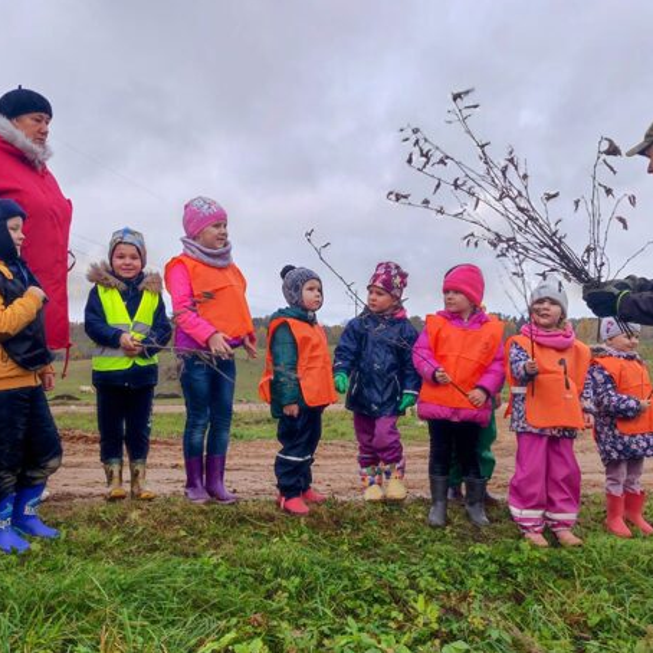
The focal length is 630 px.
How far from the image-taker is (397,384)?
515 cm

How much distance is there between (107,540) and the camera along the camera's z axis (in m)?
3.85

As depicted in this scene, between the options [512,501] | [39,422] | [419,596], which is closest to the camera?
[419,596]

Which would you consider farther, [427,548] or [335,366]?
[335,366]

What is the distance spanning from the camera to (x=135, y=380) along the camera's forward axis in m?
4.68

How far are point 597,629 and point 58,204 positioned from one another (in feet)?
13.7

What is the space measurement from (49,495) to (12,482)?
60.0 inches

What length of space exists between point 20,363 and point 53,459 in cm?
71

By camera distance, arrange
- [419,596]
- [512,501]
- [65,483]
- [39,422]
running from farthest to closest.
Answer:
[65,483], [512,501], [39,422], [419,596]

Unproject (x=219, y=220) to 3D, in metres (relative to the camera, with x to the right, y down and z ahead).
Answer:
(-0.87, -0.85, 5.02)

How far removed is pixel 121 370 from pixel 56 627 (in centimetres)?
233

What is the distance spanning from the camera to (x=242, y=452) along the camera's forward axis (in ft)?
29.8

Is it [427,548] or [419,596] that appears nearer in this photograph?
[419,596]

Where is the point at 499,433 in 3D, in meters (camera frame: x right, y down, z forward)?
(3.37, 2.09, 12.50)

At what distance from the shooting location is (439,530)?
4.57 meters

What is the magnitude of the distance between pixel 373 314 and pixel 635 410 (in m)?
2.18

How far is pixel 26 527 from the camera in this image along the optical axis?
3.94 m

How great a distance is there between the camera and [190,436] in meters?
4.97

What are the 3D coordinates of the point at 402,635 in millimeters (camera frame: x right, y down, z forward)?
(319, 1316, 2741)

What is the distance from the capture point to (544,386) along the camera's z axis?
465 centimetres

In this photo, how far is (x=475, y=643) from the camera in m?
2.74

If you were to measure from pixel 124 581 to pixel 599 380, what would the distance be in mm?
4023

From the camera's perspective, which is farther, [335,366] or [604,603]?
[335,366]
